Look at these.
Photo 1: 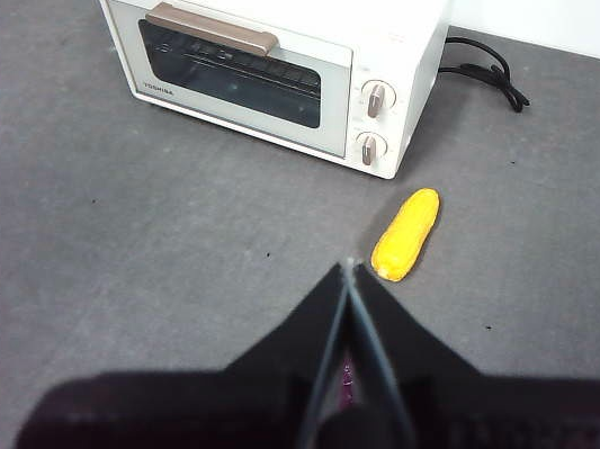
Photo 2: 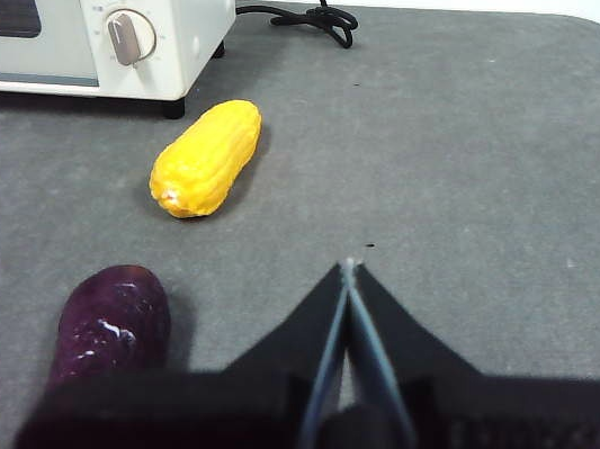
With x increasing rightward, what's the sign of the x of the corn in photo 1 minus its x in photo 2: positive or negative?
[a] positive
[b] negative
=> a
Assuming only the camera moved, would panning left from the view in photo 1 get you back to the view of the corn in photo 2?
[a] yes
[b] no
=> b
